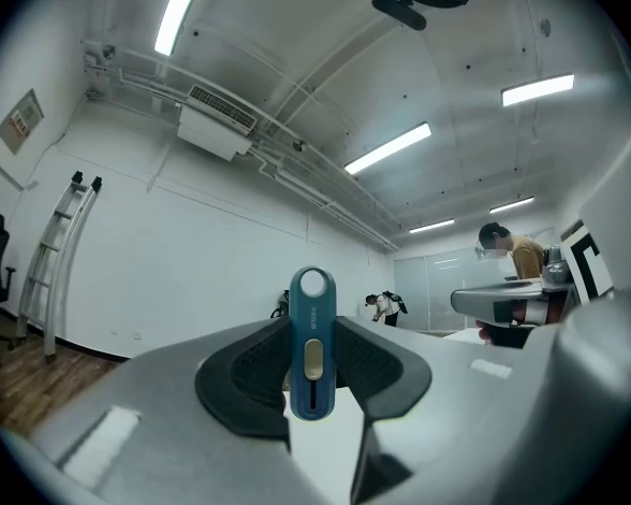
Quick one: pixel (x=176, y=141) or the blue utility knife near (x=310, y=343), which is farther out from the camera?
Pixel (x=176, y=141)
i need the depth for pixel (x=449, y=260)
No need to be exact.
380 cm
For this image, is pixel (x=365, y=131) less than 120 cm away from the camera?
No
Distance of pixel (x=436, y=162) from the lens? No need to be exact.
220 cm
